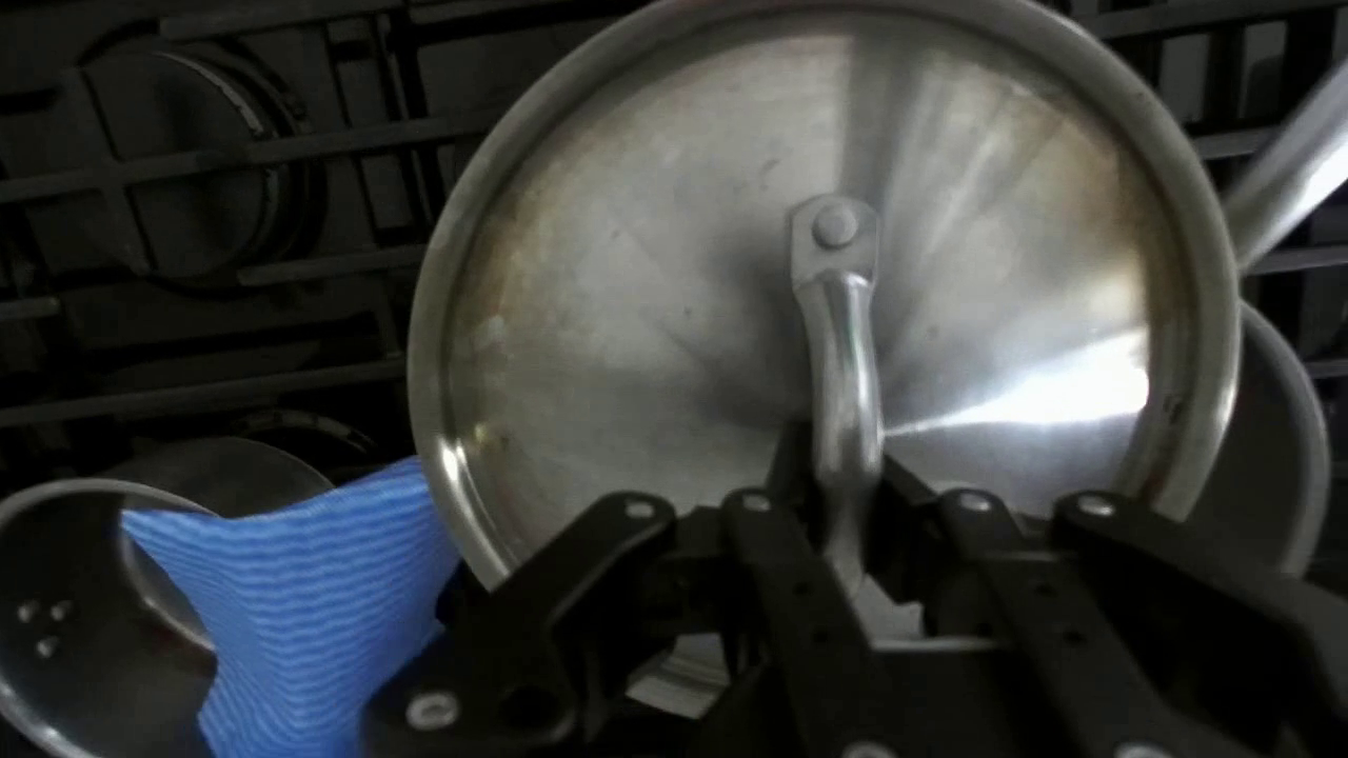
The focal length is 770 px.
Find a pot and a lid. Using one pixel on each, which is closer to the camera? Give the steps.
Pot: at (105, 643), depth: about 36.7 cm
Lid: at (611, 366), depth: about 18.1 cm
Compare the depths: 18.1 < 36.7
Answer: lid
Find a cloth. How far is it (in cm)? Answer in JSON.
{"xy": [311, 580], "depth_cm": 29.2}
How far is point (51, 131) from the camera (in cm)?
36.1
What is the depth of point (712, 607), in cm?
12.2
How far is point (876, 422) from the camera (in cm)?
15.0
